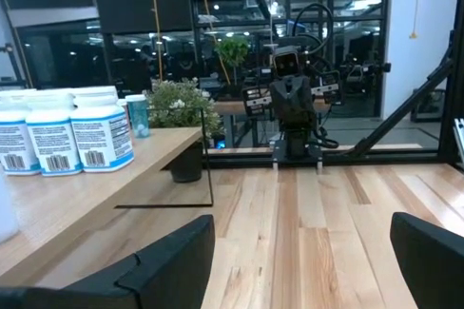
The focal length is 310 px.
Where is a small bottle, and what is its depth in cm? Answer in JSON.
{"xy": [98, 118], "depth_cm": 29.2}
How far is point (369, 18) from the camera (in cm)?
365.6
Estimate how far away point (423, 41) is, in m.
3.77
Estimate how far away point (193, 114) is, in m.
0.61
